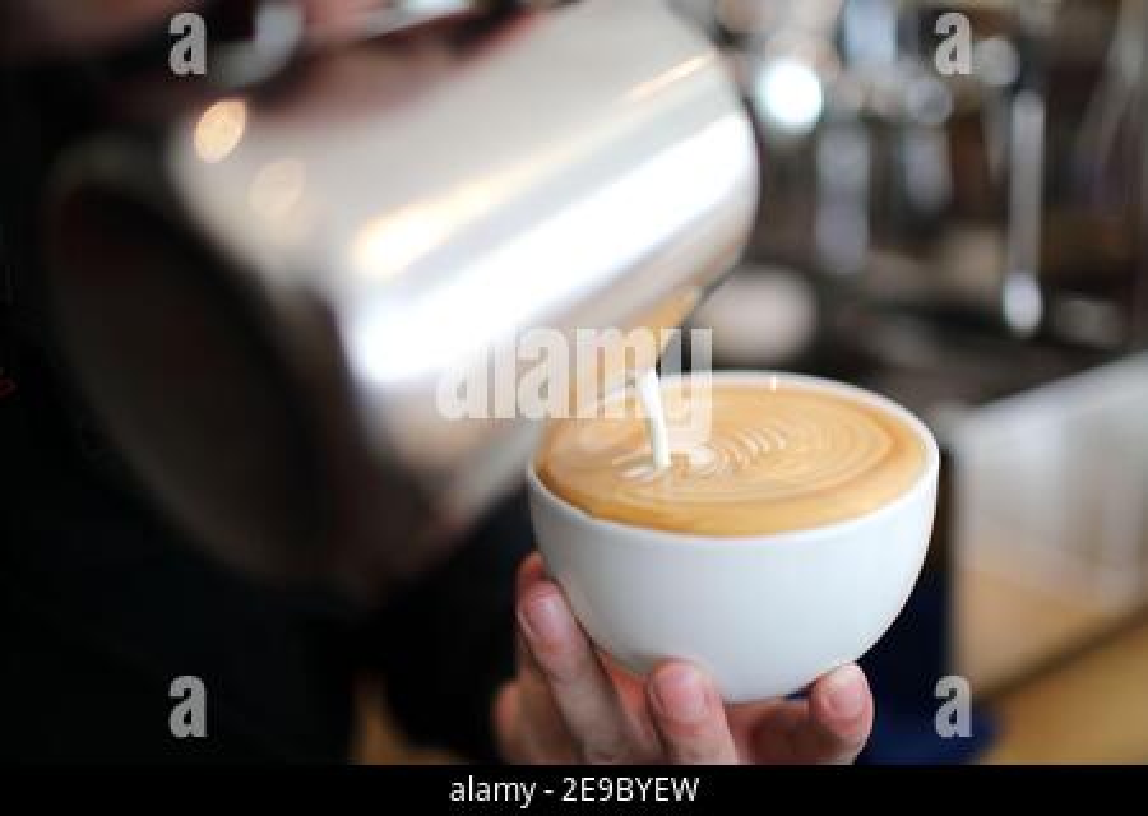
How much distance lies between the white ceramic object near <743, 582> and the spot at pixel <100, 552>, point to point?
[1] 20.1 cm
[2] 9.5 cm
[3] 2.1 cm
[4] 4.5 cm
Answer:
1
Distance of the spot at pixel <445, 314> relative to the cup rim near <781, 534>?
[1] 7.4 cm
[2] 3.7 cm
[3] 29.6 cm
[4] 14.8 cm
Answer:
4
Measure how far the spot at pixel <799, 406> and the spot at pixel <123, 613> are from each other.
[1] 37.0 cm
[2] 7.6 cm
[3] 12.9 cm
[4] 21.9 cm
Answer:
4
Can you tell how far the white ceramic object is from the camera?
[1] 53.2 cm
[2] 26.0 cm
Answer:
1
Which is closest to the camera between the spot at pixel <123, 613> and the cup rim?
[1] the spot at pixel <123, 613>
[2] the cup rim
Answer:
2
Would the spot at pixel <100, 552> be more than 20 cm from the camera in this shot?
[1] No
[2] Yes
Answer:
2
